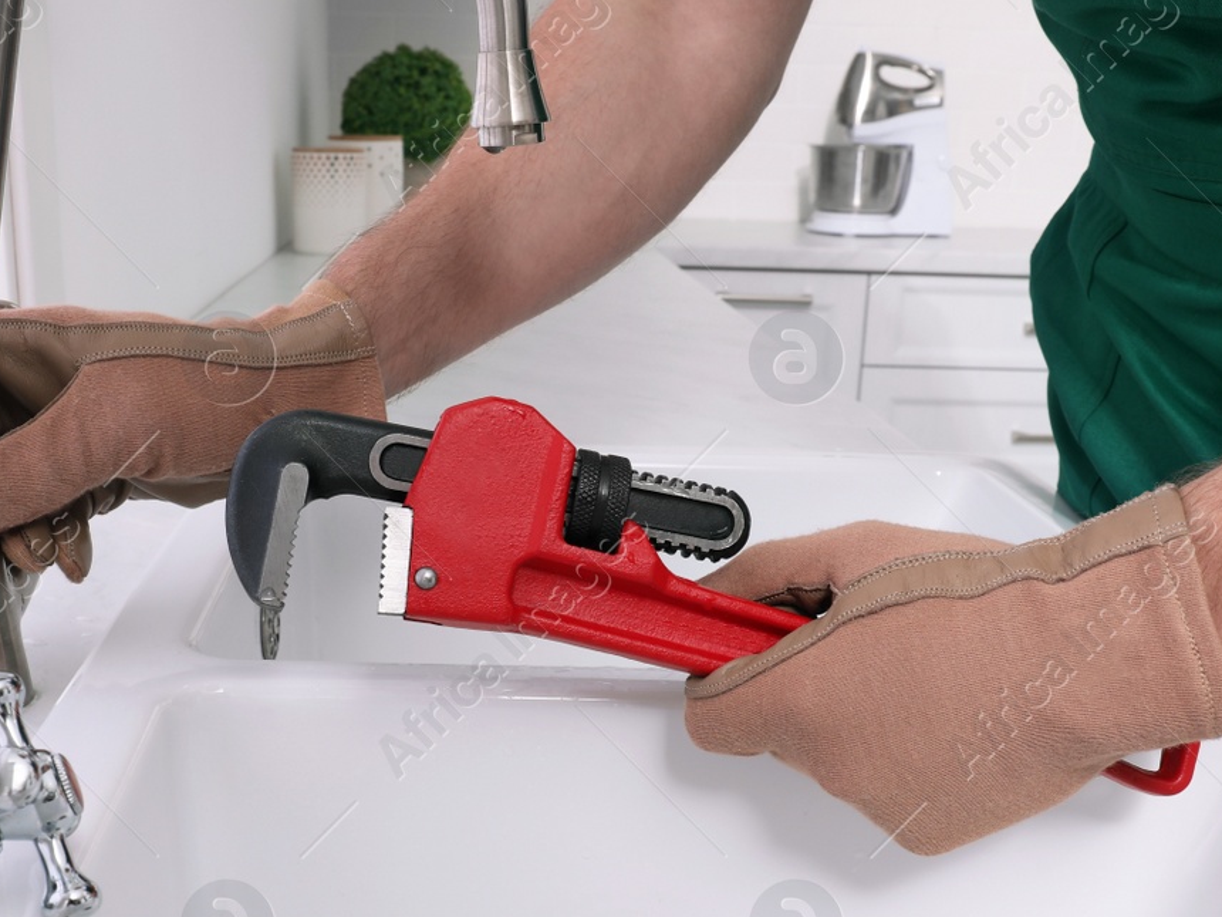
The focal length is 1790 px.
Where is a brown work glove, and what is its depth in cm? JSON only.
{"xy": [974, 668], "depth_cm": 58.0}
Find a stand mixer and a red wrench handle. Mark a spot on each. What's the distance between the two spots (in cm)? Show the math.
Stand mixer: pixel (884, 154), depth ≈ 284.3 cm
Red wrench handle: pixel (581, 589), depth ≈ 59.9 cm
Offset in the image plane ≈ 94.9 cm
Depth offset = 284.3 − 59.9 = 224.4 cm
Distance = √(offset in the image plane² + depth offset²) = √(94.9² + 224.4²) = 243.6 cm
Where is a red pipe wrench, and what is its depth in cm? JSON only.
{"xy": [527, 540], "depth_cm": 58.4}
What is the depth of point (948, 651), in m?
0.584
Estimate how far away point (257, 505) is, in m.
0.592
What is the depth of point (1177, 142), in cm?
74.8
